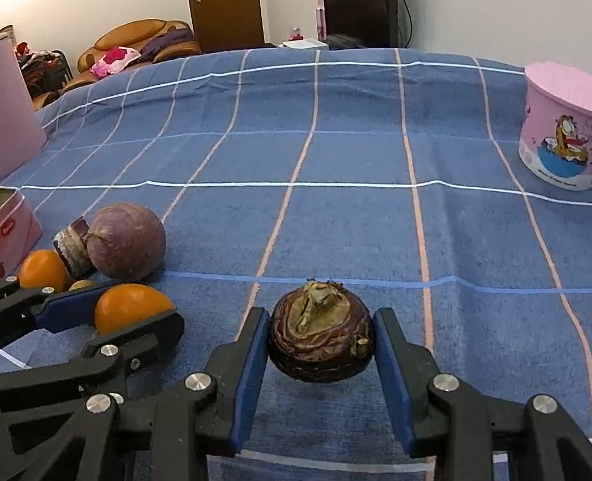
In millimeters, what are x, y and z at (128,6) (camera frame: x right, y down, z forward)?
(-2084, -2775, 3011)

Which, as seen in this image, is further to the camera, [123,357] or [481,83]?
[481,83]

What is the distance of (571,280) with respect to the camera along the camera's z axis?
15.4 cm

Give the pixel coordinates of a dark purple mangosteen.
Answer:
(321,334)

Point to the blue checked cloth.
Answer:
(370,208)

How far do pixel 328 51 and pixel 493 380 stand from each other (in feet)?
1.17

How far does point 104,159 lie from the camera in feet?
1.10

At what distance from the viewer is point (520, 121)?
0.913ft

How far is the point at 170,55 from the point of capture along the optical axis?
2792 millimetres

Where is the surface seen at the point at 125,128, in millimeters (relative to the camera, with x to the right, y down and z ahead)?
(-224, -142, 385)

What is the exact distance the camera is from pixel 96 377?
94mm

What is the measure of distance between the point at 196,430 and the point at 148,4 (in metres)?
4.54

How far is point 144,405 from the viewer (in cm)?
7.3

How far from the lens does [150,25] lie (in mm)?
3046

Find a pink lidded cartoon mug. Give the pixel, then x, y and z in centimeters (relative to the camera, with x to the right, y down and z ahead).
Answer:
(572,127), at (20.7, -8.4, 18.3)

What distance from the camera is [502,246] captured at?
18.3 cm

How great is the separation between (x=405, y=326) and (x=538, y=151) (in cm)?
20.1

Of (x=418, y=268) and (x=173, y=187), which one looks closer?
(x=418, y=268)

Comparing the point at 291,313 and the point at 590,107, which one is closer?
the point at 291,313

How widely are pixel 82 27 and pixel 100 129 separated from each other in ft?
13.87
